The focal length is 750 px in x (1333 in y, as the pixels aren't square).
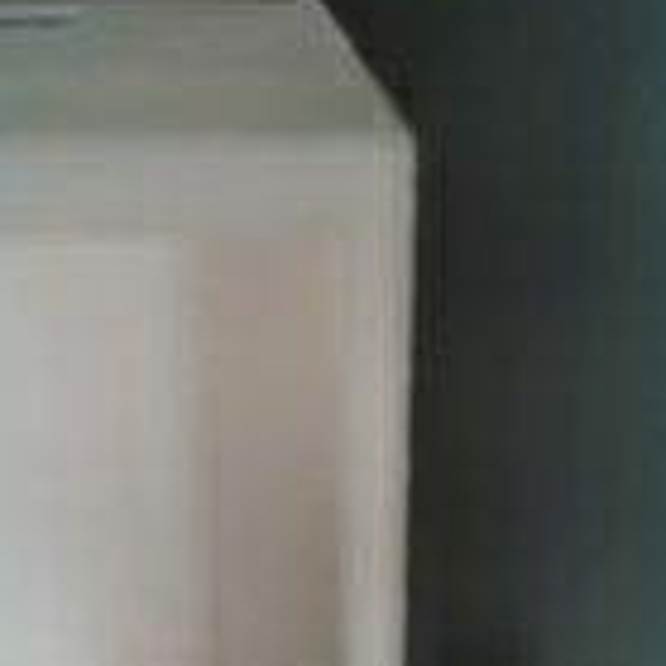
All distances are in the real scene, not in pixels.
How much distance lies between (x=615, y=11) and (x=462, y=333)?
0.054 metres

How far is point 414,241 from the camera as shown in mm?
183

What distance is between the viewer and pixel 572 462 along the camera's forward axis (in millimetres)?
195

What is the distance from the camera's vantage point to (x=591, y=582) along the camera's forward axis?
0.201 meters

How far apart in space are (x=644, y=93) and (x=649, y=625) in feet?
0.261

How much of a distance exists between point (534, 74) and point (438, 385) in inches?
1.85

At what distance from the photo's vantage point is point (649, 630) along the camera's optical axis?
0.672 feet

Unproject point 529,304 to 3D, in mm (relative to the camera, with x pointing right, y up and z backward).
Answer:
(48, 4, -188)

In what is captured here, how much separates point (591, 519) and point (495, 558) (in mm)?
25

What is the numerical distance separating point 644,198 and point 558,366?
0.098 feet

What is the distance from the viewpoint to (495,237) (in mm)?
184

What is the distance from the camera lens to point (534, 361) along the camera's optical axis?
0.190m

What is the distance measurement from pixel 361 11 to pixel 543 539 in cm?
9.0

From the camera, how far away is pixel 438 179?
181mm

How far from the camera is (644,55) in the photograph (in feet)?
0.592

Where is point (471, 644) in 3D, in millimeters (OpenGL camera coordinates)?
(37, -47, -202)

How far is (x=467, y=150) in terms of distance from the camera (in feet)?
0.593

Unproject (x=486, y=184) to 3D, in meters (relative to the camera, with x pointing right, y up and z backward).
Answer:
(0.036, 0.020, -0.182)
